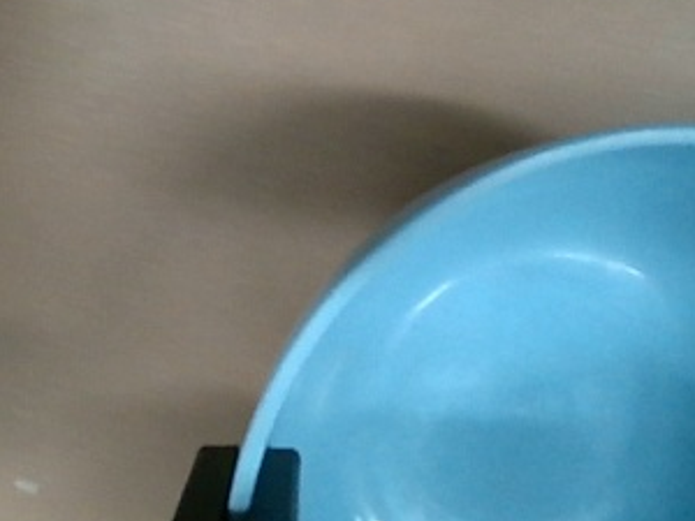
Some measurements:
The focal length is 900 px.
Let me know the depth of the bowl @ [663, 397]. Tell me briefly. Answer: 7.5 inches or so.
